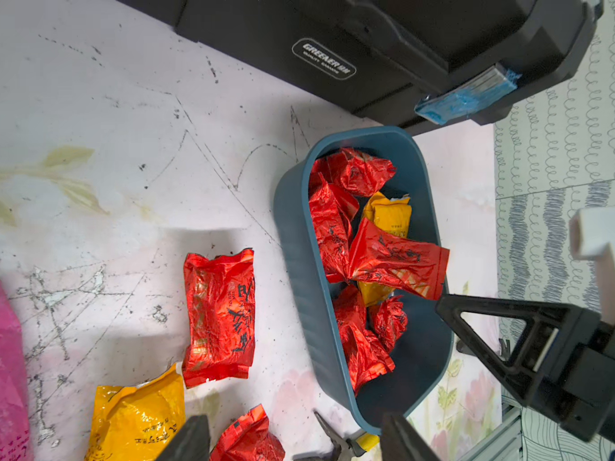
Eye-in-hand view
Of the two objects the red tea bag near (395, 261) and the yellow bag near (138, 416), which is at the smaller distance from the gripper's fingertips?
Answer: The yellow bag.
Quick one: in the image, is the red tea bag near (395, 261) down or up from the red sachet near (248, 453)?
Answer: Up.
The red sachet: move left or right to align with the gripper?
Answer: Right.
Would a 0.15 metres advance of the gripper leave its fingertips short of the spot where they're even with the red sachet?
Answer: Nope.
